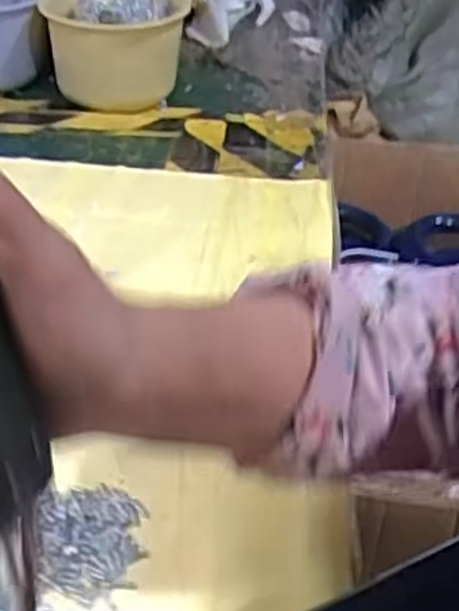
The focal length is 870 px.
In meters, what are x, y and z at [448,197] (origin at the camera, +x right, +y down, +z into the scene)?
(0.337, -0.167, 1.366)

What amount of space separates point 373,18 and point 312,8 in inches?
38.93

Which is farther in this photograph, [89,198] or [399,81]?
[399,81]

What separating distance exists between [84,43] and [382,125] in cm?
130.6

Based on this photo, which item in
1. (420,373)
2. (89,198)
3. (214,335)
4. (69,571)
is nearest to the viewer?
(214,335)

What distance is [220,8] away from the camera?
105.2cm

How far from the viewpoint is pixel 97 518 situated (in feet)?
1.392

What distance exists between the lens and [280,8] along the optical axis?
1.093 meters

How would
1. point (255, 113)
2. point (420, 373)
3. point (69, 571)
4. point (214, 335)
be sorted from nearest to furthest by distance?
point (214, 335) → point (420, 373) → point (69, 571) → point (255, 113)

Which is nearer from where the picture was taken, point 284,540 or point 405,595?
point 405,595

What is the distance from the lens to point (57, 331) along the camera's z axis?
24.7 centimetres

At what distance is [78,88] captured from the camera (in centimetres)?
81.0

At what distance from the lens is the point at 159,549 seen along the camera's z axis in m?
0.412

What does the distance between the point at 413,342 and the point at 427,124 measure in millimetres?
1842

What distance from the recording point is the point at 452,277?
399 millimetres

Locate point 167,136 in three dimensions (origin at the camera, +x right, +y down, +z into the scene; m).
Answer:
(-0.057, -0.155, 0.797)

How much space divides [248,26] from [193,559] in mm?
769

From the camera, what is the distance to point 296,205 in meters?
0.703

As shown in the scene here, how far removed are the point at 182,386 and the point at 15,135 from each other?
1.870ft

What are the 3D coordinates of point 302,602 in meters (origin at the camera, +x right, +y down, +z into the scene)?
(0.033, 0.136, 0.404)

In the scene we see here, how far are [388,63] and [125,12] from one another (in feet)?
4.336

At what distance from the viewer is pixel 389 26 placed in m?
2.081
